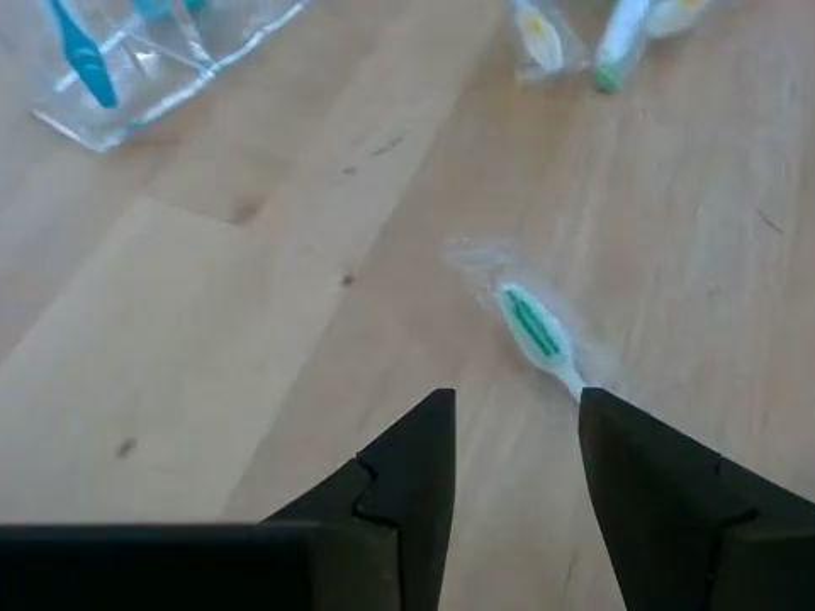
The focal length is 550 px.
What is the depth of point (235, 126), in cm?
22.5
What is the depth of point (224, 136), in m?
0.222
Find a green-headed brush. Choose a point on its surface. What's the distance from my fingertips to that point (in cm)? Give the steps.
Where the fingertips would meet: at (515, 406), depth ~ 11.0 cm
Green-headed brush: at (535, 330), depth ~ 18.0 cm
Ahead = object depth - fingertip depth = 18.0 - 11.0 = 7.0 cm
Right of the fingertips ~ 1.3 cm
Down from the fingertips ~ -1.3 cm
Straight-line distance = sqrt(ahead**2 + right**2 + down**2) = sqrt(7.0**2 + 1.3**2 + (-1.3)**2) = 7.2 cm
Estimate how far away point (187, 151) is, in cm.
21.9
